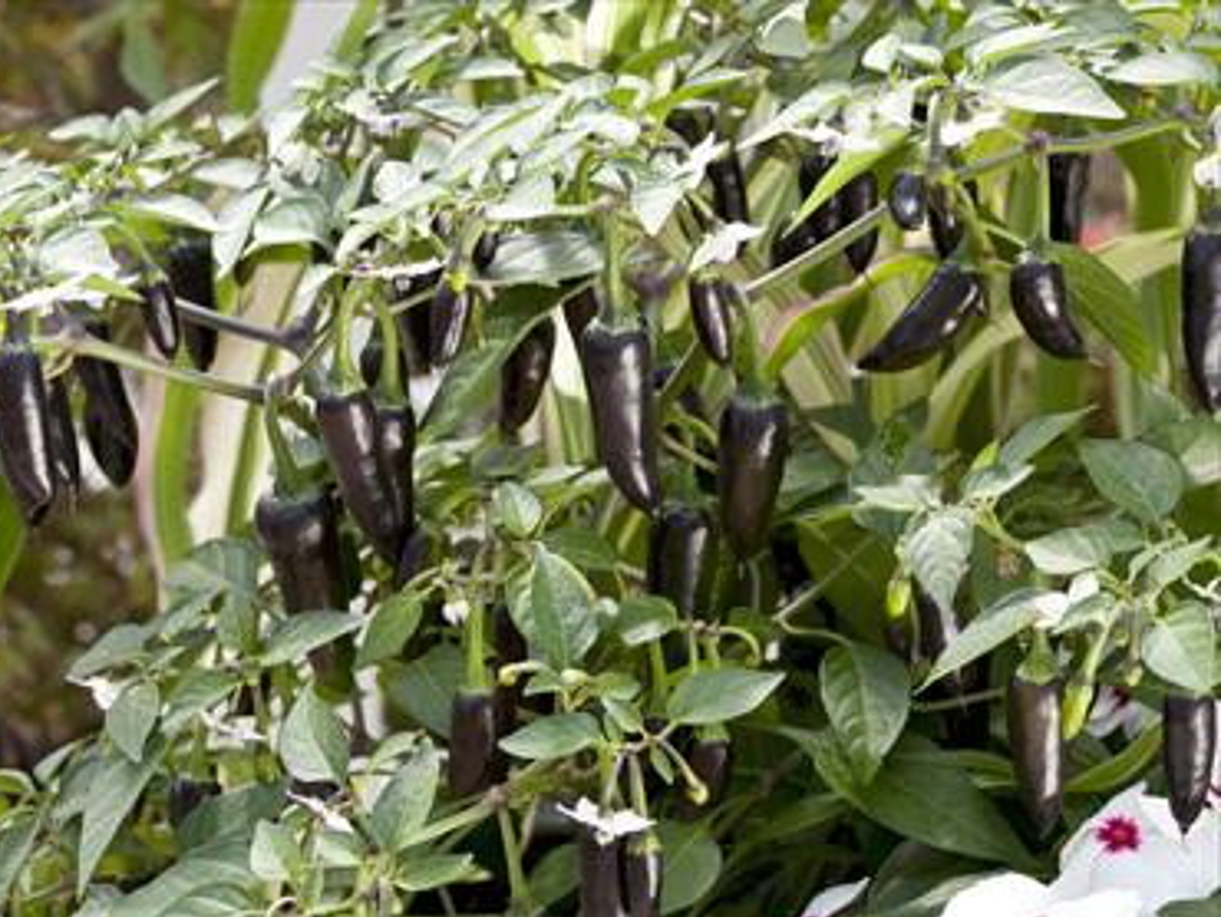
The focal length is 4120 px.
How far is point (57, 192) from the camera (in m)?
1.304
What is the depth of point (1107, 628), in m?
1.185
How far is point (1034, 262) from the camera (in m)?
1.234
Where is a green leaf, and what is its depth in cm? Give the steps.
Position in the image: (866, 704)
Opposite edges: (856, 644), (872, 776)
Size in pixels = √((872 − 856)² + (776 − 644)²) = 133 px
Actual size ≈ 4.2 cm
Distance from the camera = focal length × actual size / size in pixels = 4120 × 4.2 / 133 = 130.1 cm
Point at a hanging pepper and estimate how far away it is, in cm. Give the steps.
Position in the image: (625, 407)
Opposite edges: (602, 318), (645, 509)
Size in pixels = √((645 − 602)² + (509 − 318)²) = 196 px
Actual size ≈ 5.7 cm
Distance from the camera = focal length × actual size / size in pixels = 4120 × 5.7 / 196 = 119.8 cm
